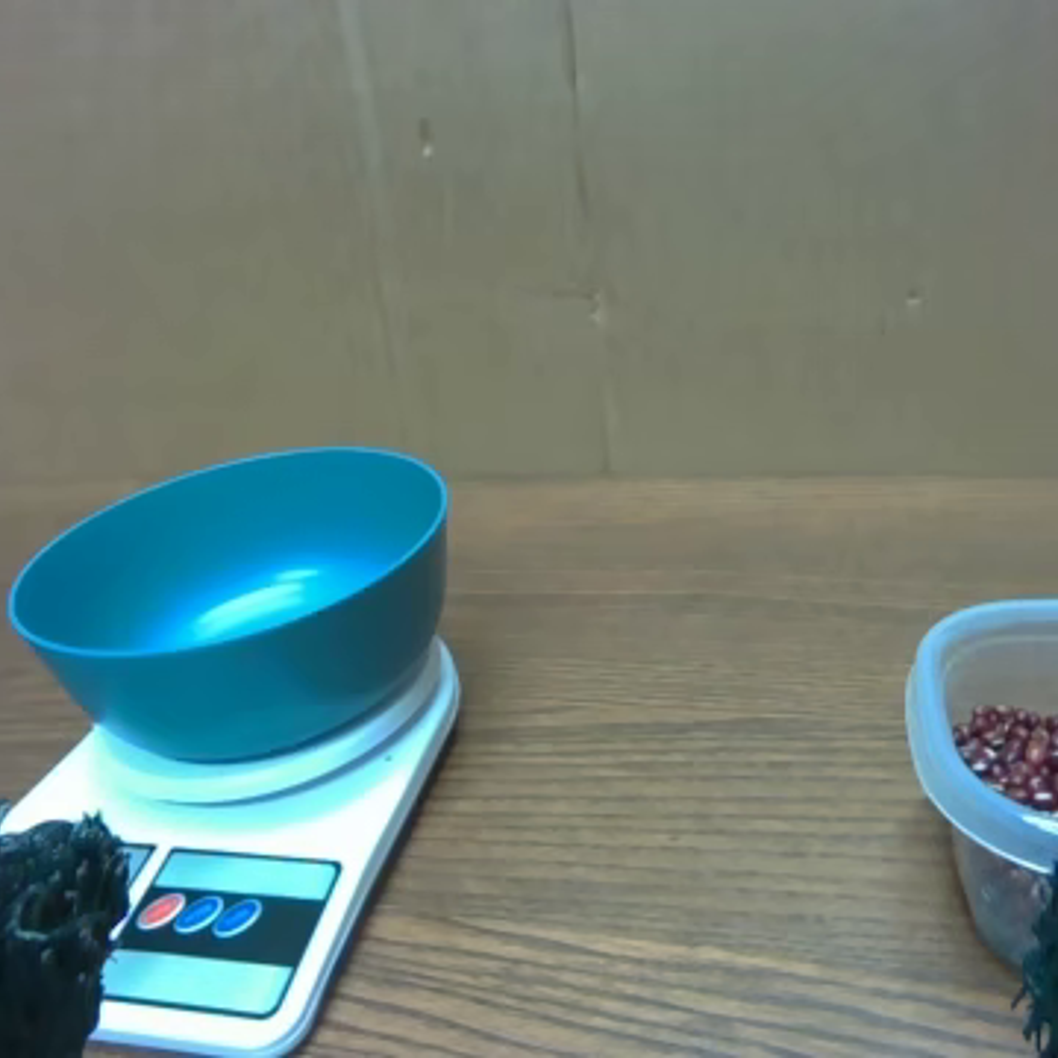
Relative to the camera, the blue bowl at pixel (230,606) sits at a depth of 17 inches.
The width across the blue bowl at pixel (230,606) works out to 5 inches.
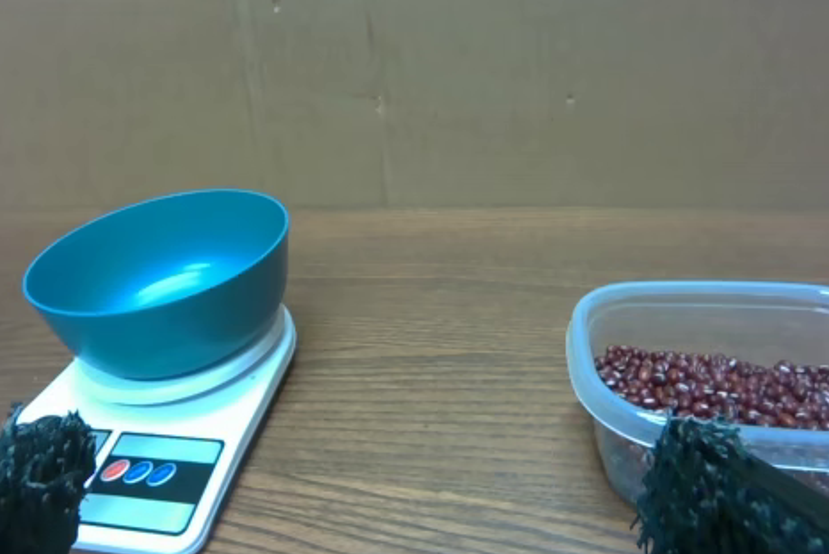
Relative to the camera, the blue bowl at pixel (157,285) sits at a depth of 17 inches.
